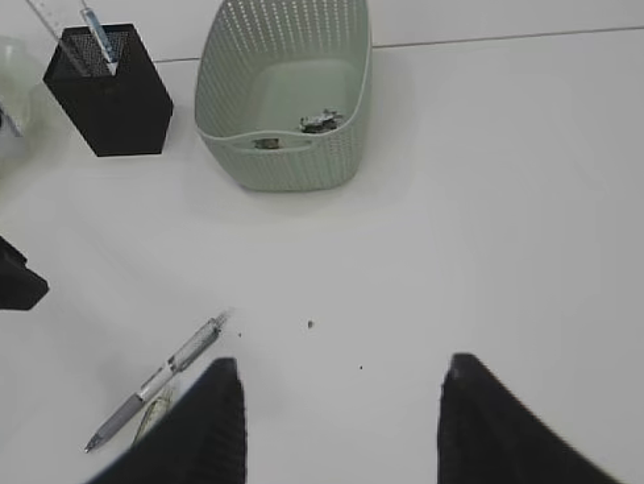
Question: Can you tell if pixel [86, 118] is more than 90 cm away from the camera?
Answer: No.

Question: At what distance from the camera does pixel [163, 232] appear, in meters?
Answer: 0.624 m.

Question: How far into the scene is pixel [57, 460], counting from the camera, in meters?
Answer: 0.521 m.

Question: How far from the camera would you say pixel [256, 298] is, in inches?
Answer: 22.4 in.

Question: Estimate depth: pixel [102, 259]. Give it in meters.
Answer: 0.620 m.

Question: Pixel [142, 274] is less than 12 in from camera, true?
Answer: No.

